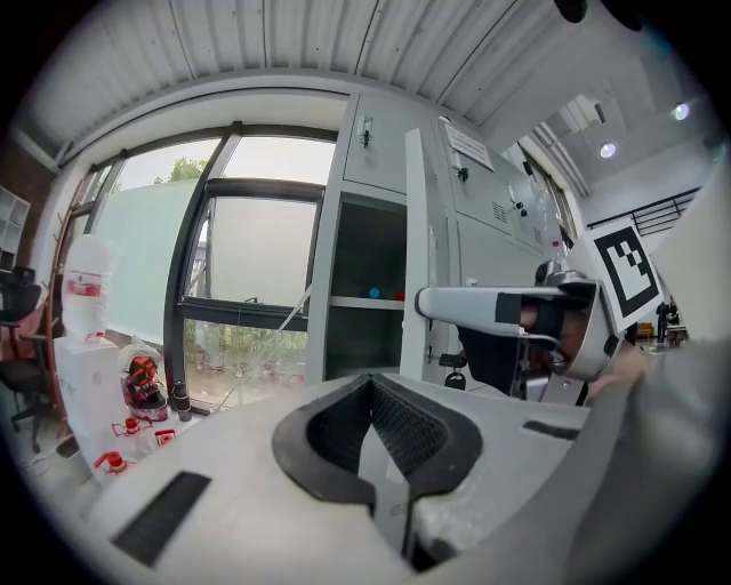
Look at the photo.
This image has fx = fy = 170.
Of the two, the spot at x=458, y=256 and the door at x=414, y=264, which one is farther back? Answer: spot at x=458, y=256
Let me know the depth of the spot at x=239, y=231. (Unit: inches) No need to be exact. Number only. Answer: 39
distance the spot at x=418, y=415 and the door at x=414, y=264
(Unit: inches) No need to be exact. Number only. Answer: 5
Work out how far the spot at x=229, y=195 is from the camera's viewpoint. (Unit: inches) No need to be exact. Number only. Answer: 36
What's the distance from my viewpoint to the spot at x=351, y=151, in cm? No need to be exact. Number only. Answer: 34
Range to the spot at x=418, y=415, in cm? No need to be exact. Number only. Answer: 6
